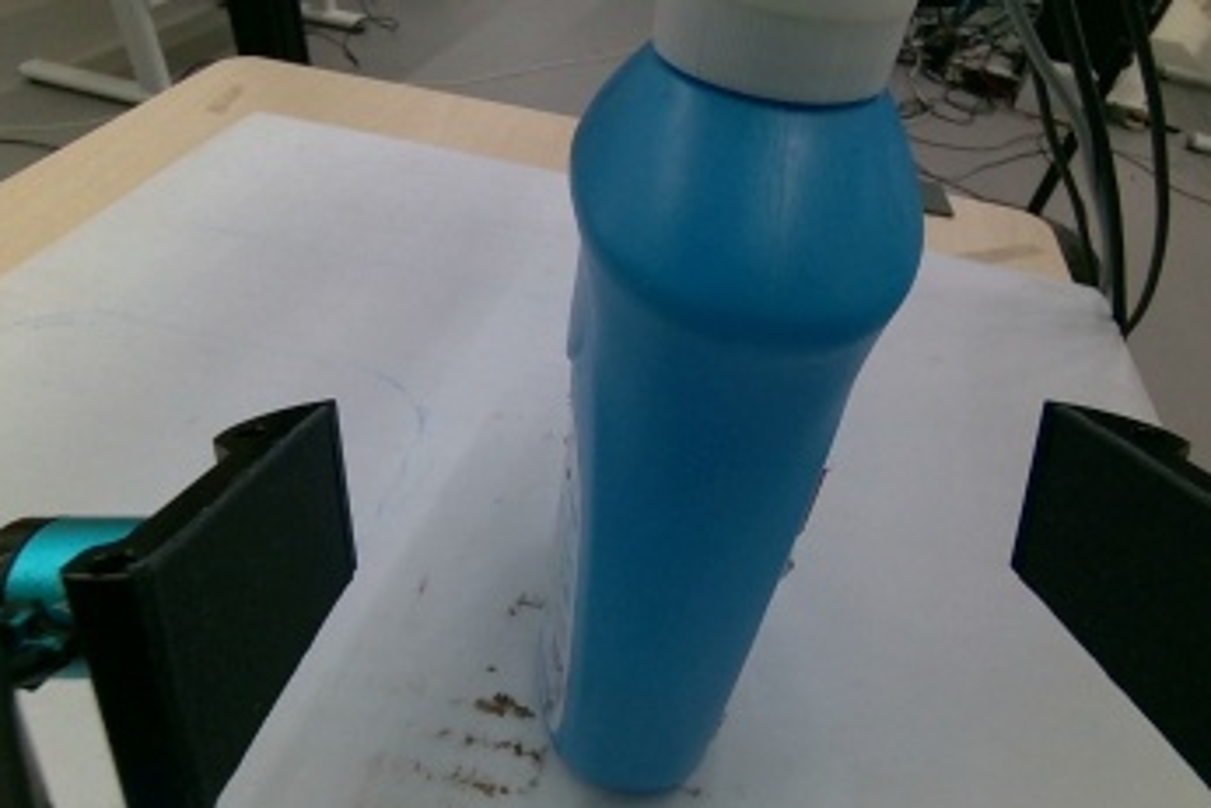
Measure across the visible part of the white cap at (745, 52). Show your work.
Real size ≈ 3.1 cm
Edges: (659, 52), (897, 52)
Size in the image = 897 − 659 = 238 px
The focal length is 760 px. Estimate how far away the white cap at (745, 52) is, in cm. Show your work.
Depth = focal length × real size / size in the image = 760 × 3.1 / 238 = 9.9 cm
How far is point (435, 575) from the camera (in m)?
0.244
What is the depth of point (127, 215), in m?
0.364
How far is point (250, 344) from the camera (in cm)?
31.0
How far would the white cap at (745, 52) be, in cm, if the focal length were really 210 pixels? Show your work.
Depth = focal length × real size / size in the image = 210 × 3.1 / 238 = 2.7 cm
